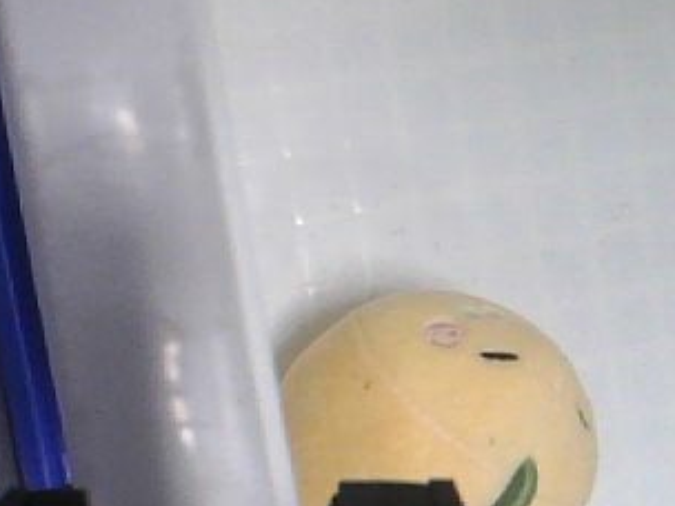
- Point to the yellow ball, then give the depth in inches.
- (434, 411), 9.7 inches
- What's the as-the-crow-flies distance from the surface at (414, 331) to the surface at (296, 65)? In inches, please.
- Around 3.6 inches
